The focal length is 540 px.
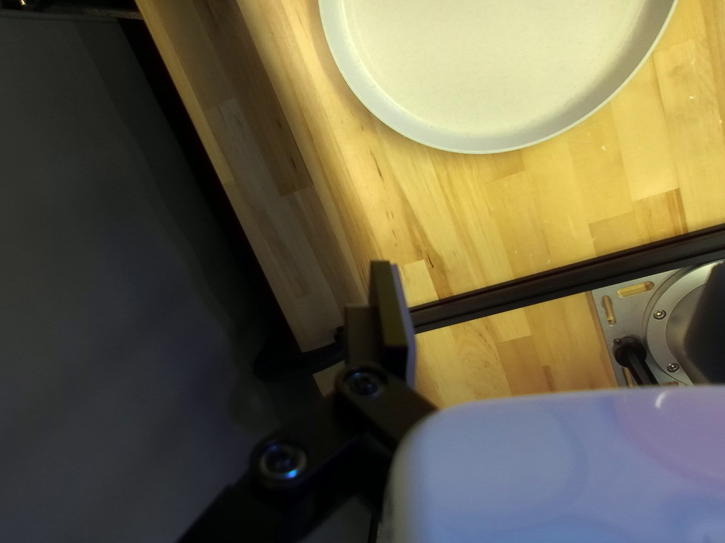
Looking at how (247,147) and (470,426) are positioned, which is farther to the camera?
(247,147)

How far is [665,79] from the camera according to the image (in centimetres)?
42.0

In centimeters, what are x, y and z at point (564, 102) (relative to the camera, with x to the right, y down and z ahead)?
(15.6, -13.1, 43.3)

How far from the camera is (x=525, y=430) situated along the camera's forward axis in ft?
0.247

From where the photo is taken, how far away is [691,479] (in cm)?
6.8

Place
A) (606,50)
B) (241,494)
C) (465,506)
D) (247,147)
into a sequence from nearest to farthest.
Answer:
1. (465,506)
2. (241,494)
3. (606,50)
4. (247,147)

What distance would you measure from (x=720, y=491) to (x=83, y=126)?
550mm

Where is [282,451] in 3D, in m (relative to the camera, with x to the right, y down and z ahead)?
(-0.014, 0.032, 0.093)

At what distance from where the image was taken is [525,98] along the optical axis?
17.15 inches

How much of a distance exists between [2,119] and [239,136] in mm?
187

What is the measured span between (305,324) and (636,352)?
30.7 centimetres

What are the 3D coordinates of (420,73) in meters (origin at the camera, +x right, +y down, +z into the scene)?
(0.046, -0.159, 0.439)

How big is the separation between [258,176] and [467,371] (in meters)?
0.278

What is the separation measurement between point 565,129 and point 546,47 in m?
0.063

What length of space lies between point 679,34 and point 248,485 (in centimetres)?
45.2

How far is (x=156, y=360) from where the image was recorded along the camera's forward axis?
467 millimetres

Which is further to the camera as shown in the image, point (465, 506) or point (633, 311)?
point (633, 311)

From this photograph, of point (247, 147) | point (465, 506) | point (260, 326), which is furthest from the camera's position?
point (260, 326)

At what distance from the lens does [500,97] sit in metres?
0.438

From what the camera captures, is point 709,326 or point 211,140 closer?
point 709,326

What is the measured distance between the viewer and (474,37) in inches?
16.69

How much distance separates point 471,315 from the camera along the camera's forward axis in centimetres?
50.6

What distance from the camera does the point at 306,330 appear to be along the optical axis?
0.549m
